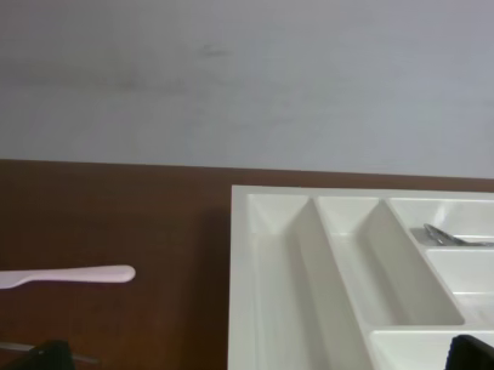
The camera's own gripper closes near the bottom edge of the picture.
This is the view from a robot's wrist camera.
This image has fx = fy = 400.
I want to know the distance between the gripper fingertips and the cutlery tray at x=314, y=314. Answer in cm.
28.1 centimetres
